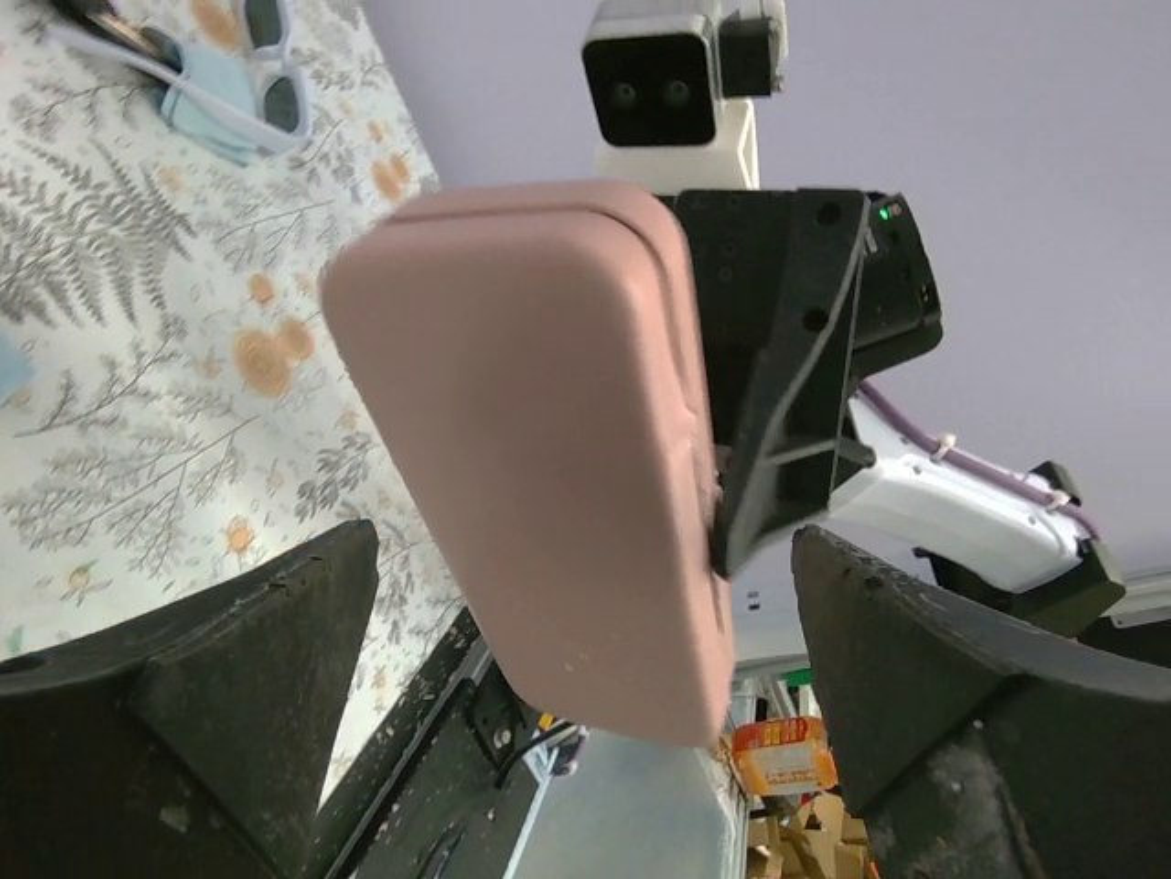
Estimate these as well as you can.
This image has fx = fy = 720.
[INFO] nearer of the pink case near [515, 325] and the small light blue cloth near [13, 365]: The pink case.
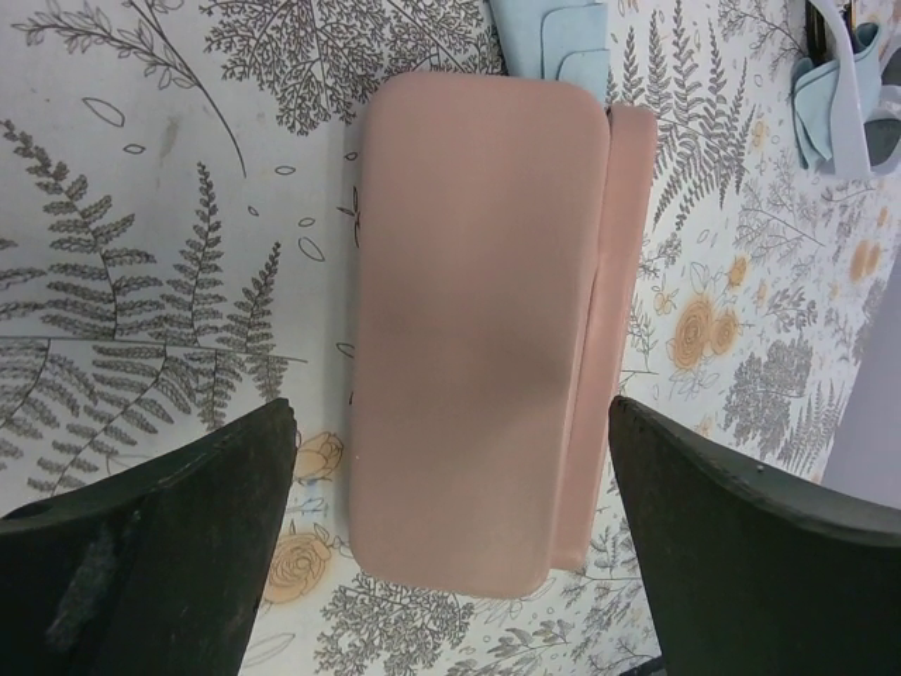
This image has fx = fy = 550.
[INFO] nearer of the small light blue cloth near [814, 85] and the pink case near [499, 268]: The pink case.
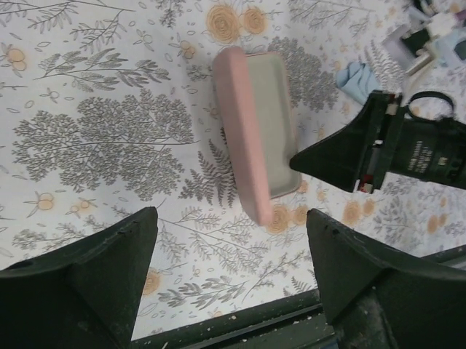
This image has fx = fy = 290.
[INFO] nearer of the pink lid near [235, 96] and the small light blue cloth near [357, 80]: The pink lid.
